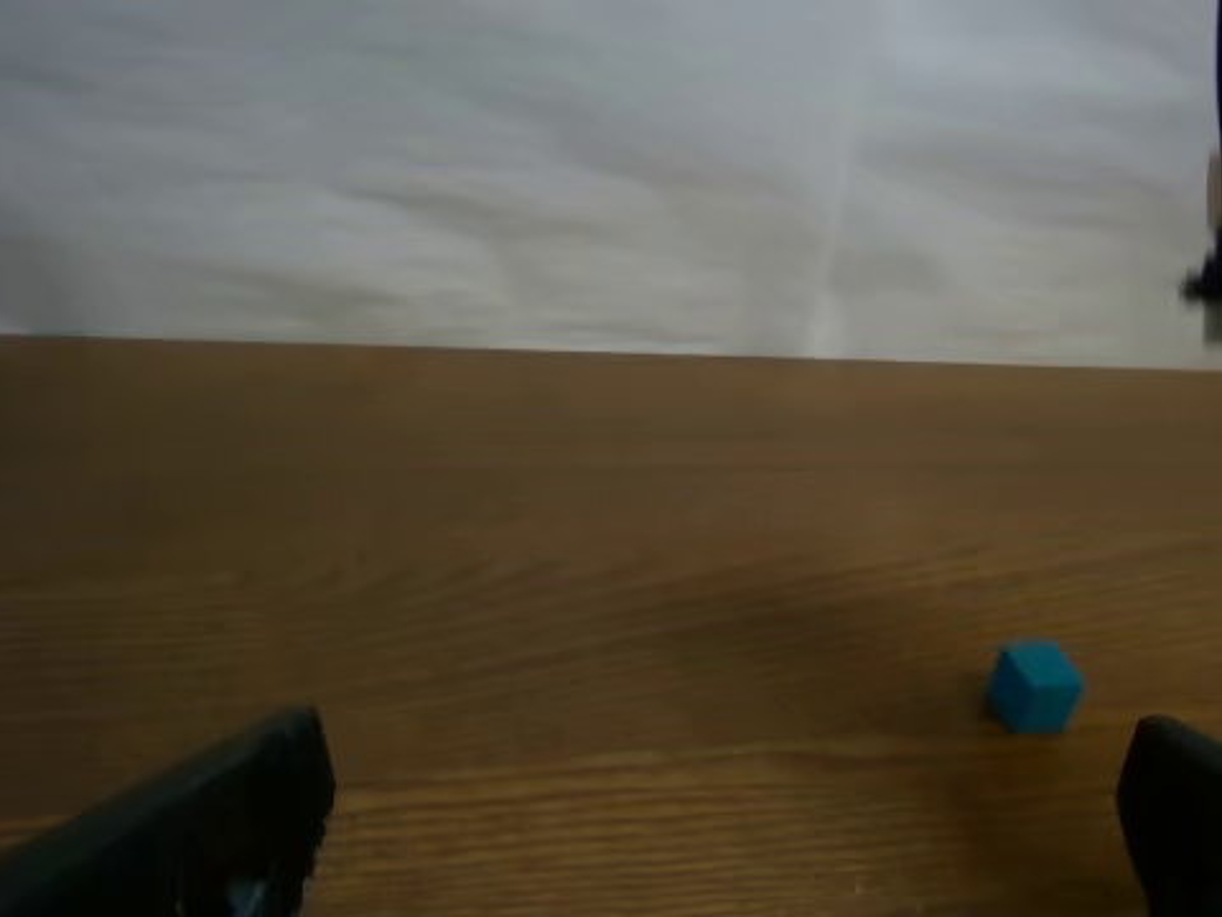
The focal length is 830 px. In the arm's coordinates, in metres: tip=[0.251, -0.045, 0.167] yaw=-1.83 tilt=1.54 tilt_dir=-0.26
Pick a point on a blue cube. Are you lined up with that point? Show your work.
Blue cube: pixel (1034, 686)
Spot straight below the gripper: below the image
Error right in the image ≈ 0.146 m
Error up in the image ≈ 0.192 m
Image right, in the arm's axes = (cos(yaw), sin(yaw)) = (cos(-1.83), sin(-1.83)) = (-0.256, -0.967)
Image up, in the arm's axes = (-sin(yaw), cos(yaw)) = (0.967, -0.256)
Move = error right · image right + error up · image up = 0.146 · (-0.256, -0.967) + 0.192 · (0.967, -0.256) = (0.148, -0.190) m
New position = tip + move = (0.251, -0.045) + (0.148, -0.190) = (0.399, -0.235) m
Length of the move = √(0.148² + (-0.190)²) = 0.241 m
Lined up (within 0.02 m)? 0.241 ≥ 0.02, so no
